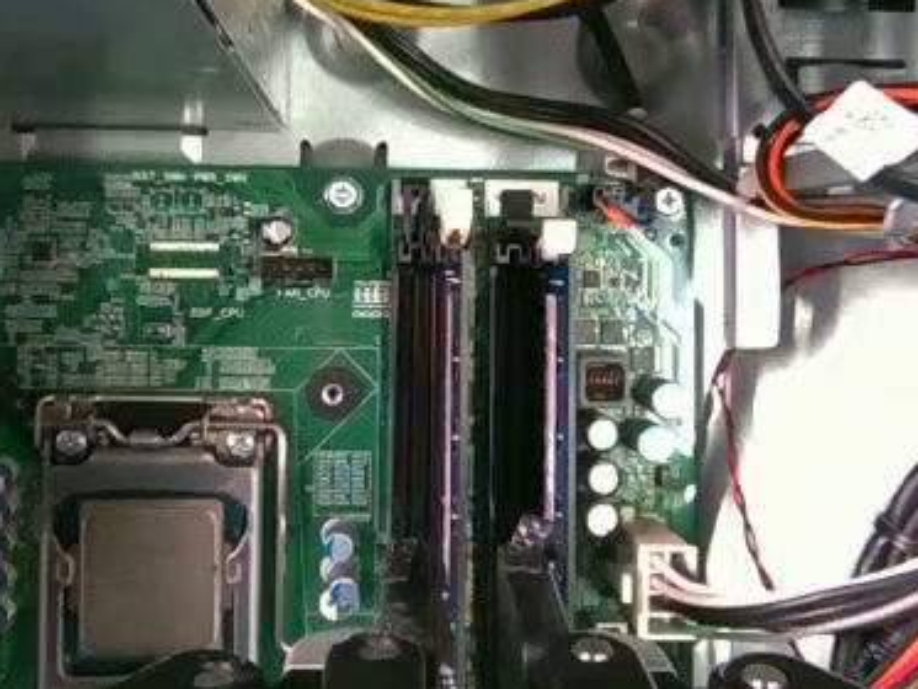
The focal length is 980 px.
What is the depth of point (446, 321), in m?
0.210
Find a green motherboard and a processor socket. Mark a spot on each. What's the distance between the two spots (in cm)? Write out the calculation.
Green motherboard: pixel (193, 276), depth ≈ 21.4 cm
Processor socket: pixel (156, 572), depth ≈ 20.4 cm
Offset across the image ≈ 6.2 cm
Depth offset = 21.4 − 20.4 = 1.0 cm
Straight-line distance = √(offset across the image² + depth offset²) = √(6.2² + 1.0²) = 6.3 cm
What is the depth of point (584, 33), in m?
0.230
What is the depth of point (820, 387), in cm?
23.5
